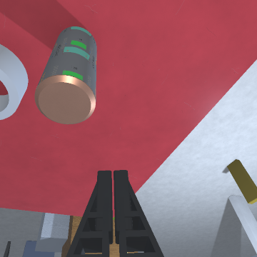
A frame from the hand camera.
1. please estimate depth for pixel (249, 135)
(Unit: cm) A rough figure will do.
Close to 157 cm.
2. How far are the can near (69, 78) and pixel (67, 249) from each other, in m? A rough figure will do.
1.79 m or so.
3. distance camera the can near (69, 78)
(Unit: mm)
156 mm, roughly.
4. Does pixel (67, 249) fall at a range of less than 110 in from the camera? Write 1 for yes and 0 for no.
1
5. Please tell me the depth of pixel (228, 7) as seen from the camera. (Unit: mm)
Approximately 259 mm.
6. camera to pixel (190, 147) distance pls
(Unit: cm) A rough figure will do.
The depth is 160 cm.
